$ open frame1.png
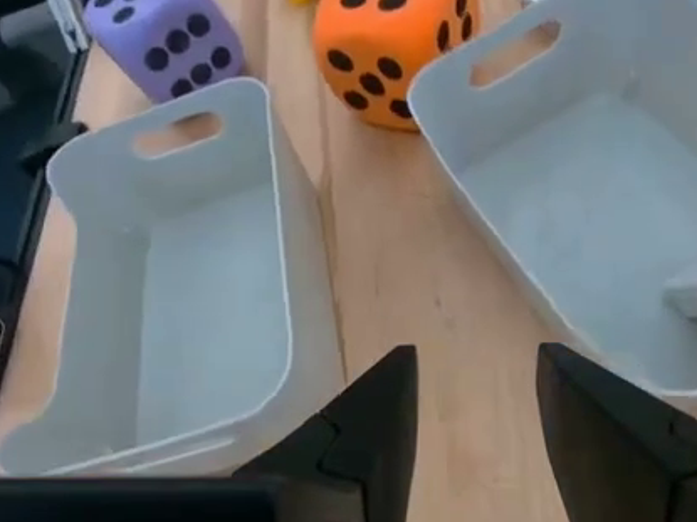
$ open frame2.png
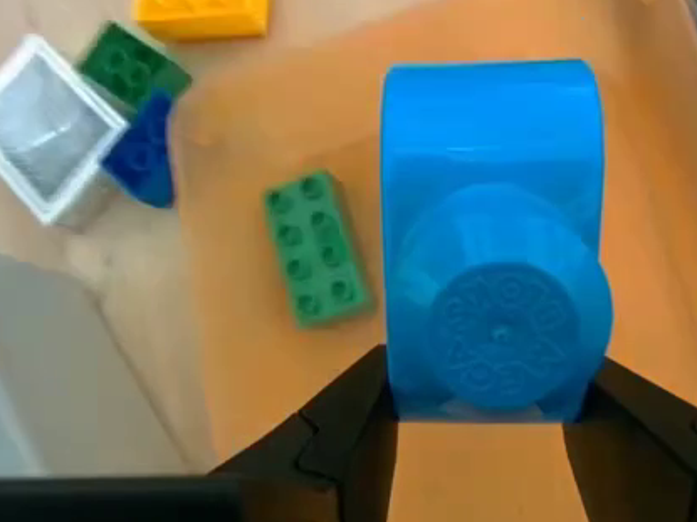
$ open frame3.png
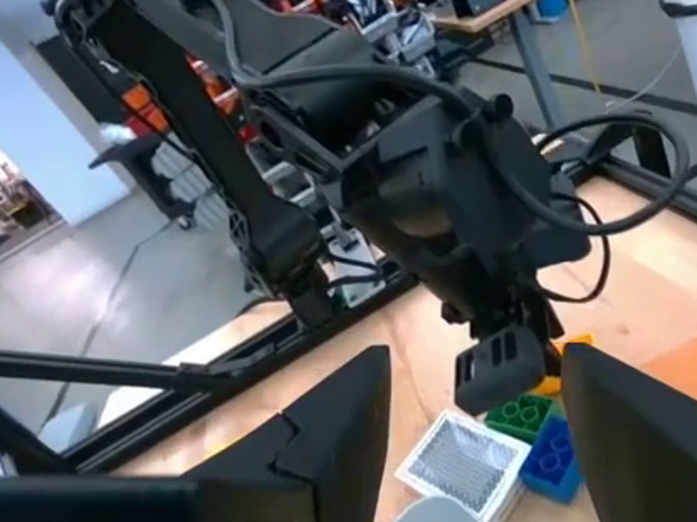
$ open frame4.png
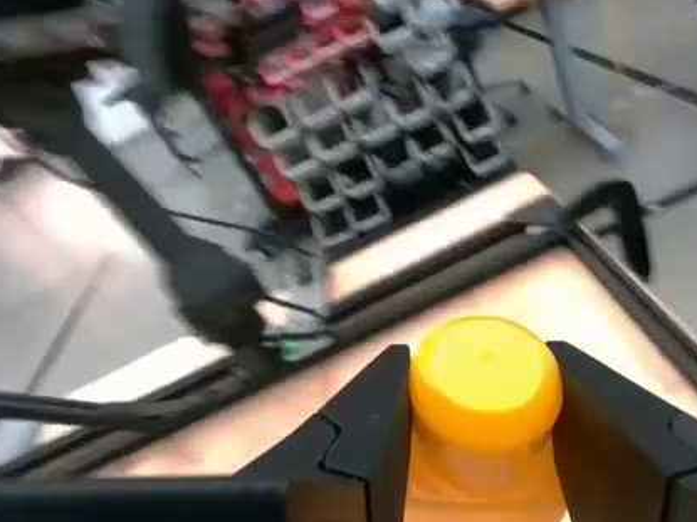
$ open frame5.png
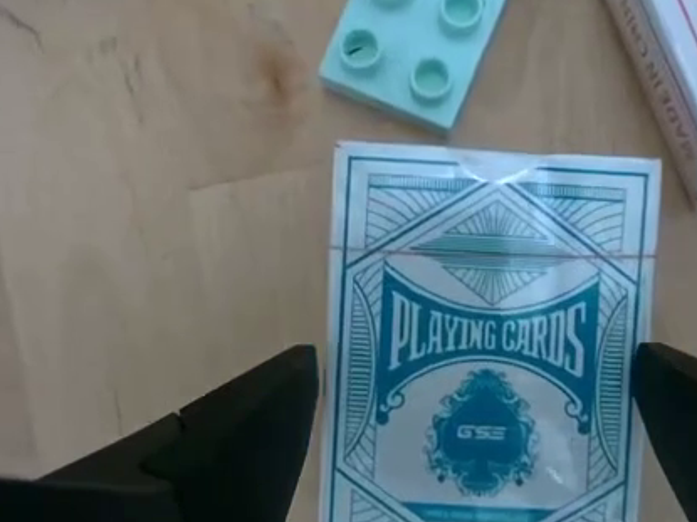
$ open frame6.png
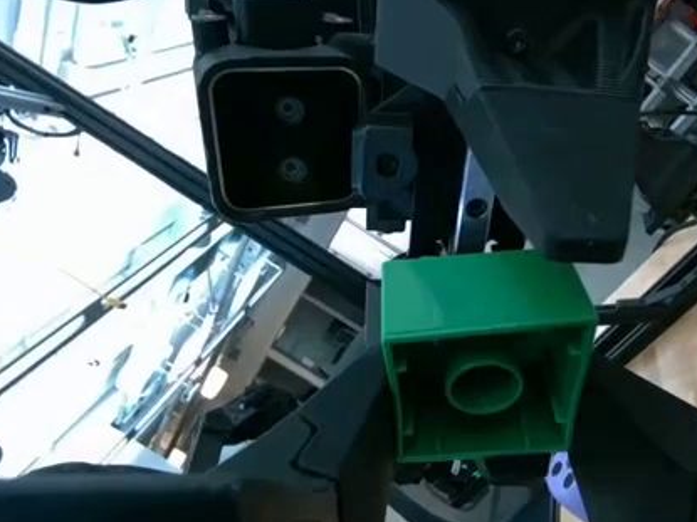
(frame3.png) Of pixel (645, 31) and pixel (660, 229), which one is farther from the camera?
Pixel (645, 31) is further away.
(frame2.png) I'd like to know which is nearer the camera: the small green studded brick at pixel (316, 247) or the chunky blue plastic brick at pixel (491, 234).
It looks like the chunky blue plastic brick is nearer.
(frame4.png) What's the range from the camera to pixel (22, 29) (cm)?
Estimated at 24.3 centimetres.
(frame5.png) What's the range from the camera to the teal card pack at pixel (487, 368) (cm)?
Roughly 9.9 centimetres from the viewpoint.
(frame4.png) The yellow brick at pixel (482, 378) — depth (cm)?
Estimated at 8.3 centimetres.
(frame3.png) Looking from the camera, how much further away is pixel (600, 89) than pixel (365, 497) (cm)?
Depth difference is 271.4 centimetres.
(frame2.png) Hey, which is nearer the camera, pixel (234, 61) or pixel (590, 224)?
Pixel (590, 224), I think.
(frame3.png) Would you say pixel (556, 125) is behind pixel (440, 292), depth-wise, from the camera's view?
Yep
